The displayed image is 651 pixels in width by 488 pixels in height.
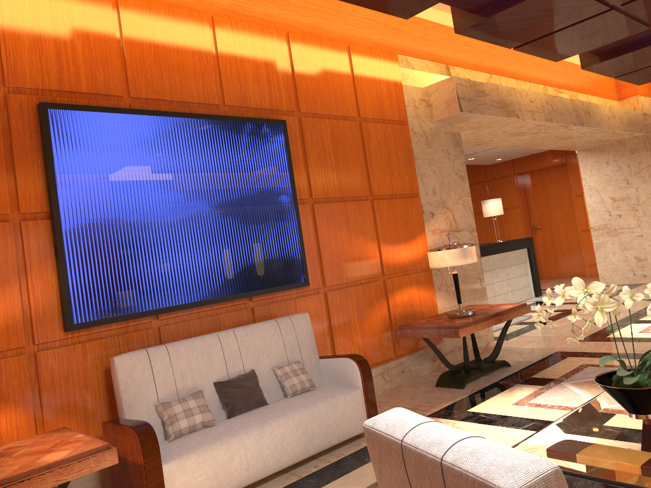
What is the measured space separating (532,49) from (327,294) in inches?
142

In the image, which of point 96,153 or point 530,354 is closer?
point 96,153

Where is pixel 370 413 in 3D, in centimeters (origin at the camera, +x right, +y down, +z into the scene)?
(33, 141, 412)

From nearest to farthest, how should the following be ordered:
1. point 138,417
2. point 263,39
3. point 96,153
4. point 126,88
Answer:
point 138,417 → point 96,153 → point 126,88 → point 263,39

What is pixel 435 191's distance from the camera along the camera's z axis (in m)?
6.41

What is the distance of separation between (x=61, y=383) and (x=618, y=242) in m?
10.5

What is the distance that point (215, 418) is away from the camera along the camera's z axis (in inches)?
147

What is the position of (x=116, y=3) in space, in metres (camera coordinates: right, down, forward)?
(-1.52, -1.58, 4.08)

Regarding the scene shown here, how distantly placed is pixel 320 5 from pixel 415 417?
498 cm

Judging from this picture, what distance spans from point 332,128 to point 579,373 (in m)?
3.15

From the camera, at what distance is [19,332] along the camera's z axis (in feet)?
10.9

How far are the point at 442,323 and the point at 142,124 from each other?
3.05 metres

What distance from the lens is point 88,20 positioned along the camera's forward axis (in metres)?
3.90

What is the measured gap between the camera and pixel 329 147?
209 inches

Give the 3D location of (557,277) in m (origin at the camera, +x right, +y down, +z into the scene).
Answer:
(5.62, 1.37, 13.66)

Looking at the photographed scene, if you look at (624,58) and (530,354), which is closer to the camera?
(530,354)

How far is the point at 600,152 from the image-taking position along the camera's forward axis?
36.5ft

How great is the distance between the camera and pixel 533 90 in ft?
27.7

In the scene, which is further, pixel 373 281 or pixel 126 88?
pixel 373 281

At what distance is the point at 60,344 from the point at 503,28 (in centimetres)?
468

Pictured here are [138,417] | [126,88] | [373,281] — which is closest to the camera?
[138,417]

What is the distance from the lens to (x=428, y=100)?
6.57 meters

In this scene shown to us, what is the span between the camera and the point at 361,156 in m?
5.58
